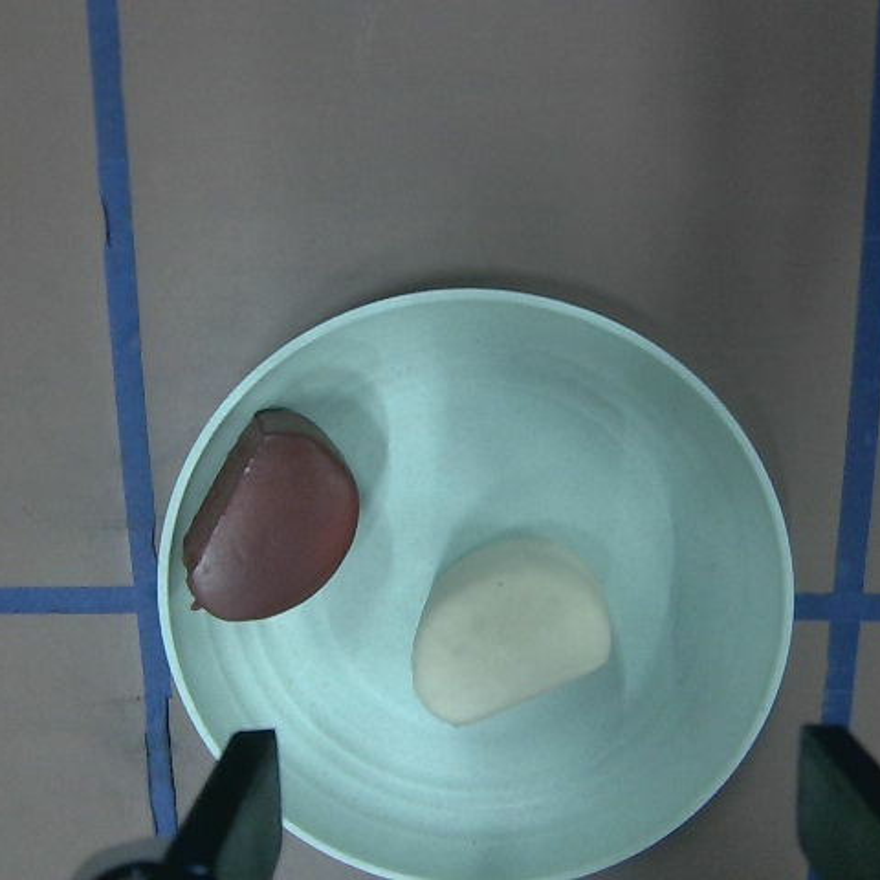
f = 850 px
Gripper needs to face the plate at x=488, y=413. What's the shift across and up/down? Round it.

Left by 1 centimeter / up by 5 centimeters.

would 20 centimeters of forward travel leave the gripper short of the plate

No.

